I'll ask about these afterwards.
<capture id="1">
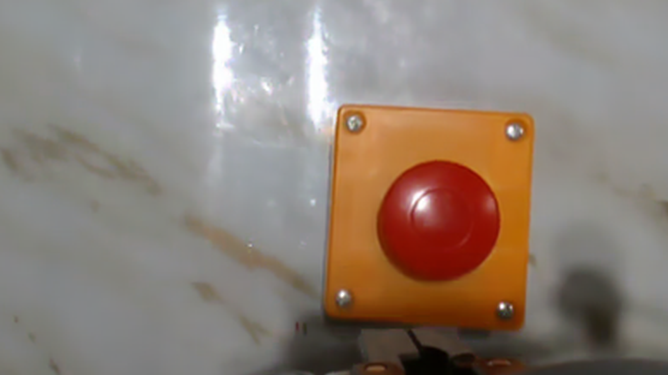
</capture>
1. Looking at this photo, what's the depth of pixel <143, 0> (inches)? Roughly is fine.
It's roughly 14 inches from the lens.
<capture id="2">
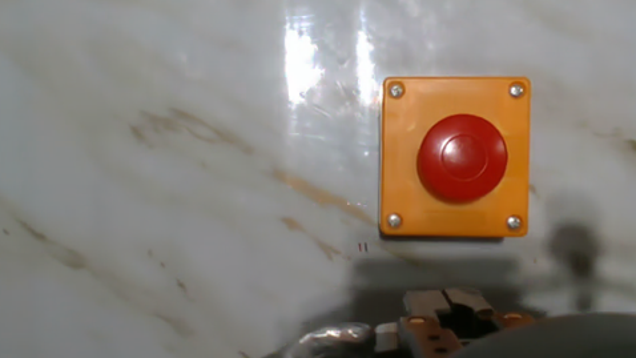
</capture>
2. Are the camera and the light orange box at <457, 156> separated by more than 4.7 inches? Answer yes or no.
Yes.
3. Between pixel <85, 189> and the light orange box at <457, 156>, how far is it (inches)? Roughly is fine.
It's about 9 inches.
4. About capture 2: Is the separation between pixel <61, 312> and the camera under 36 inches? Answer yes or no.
Yes.
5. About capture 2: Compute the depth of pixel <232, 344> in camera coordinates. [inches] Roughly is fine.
About 15 inches.
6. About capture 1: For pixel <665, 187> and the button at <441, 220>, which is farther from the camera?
Pixel <665, 187>, I'd say.
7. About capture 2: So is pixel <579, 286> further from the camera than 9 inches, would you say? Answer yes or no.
Yes.
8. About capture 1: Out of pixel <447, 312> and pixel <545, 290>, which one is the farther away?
Looks like pixel <545, 290>.
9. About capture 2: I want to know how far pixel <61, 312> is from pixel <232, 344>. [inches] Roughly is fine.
Approximately 4 inches.
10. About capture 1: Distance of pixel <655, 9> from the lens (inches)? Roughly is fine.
14 inches.
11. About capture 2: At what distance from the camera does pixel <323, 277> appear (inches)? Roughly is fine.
14 inches.
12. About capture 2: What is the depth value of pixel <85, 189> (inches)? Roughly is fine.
Its depth is about 15 inches.
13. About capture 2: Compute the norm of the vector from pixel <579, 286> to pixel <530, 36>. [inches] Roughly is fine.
roughly 6 inches
